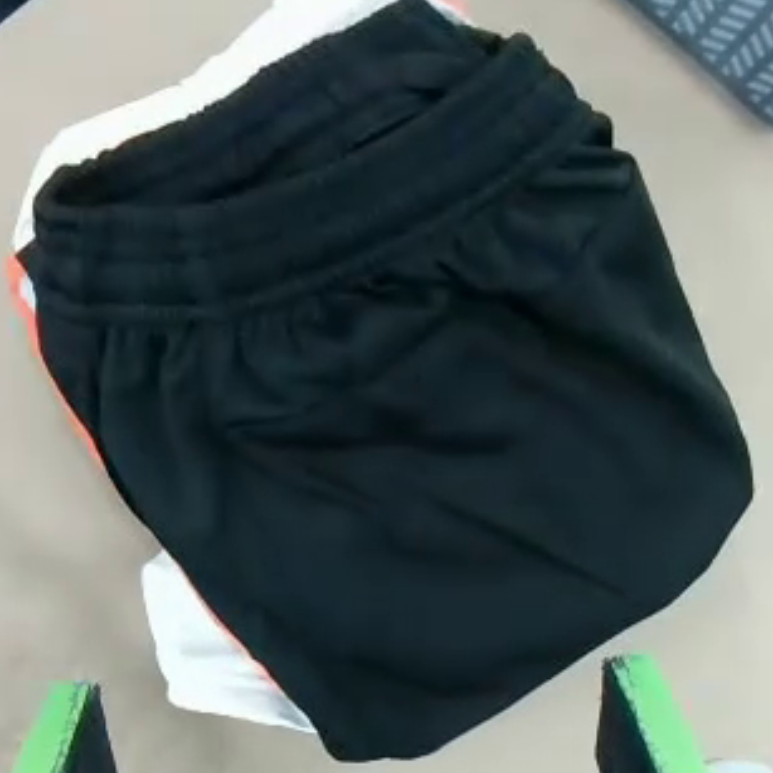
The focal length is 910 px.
Straight-line distance, the stretchy ribbed waistband seen at <368, 139> to the black garment seen at <368, 333>: 5 cm.
The black garment seen at <368, 333> is roughly 18 cm across.
A gripper closing on the stretchy ribbed waistband seen at <368, 139> needs an opening of about 6 cm.
